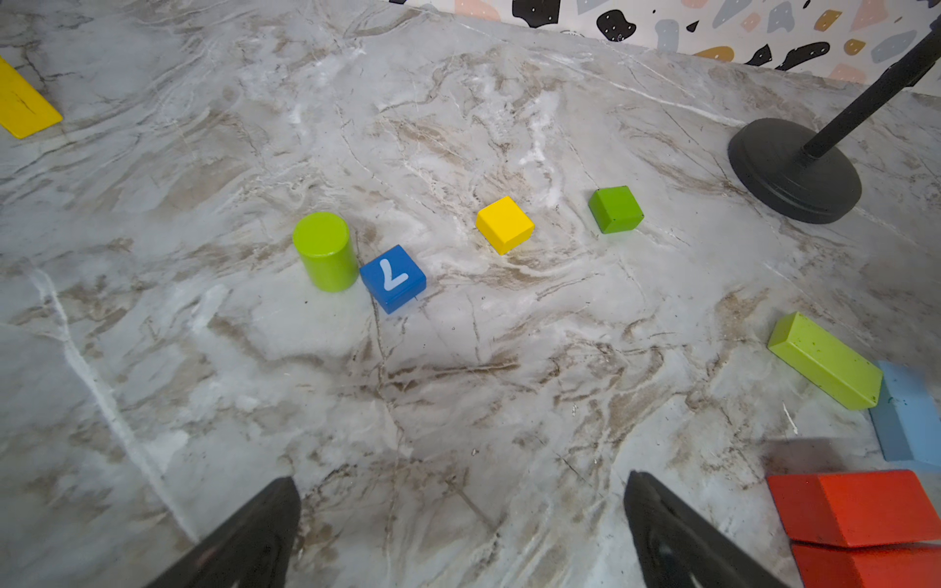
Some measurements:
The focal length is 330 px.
If this photo were rotated 180 degrees, which side would the green cube seen at column 616, row 208 be on, left or right?
a: right b: left

b

If the lime cylinder seen at column 326, row 248 shifted slightly left in the frame, would the horizontal distance between the lime cylinder seen at column 326, row 248 and the green cube seen at column 616, row 208 shrink?
a: yes b: no

b

As the camera sees it, on which side, left or right, is the yellow cube seen at column 504, row 224 free to be touched without a sideways swipe also catching the lime cylinder seen at column 326, row 248?
a: right b: left

a

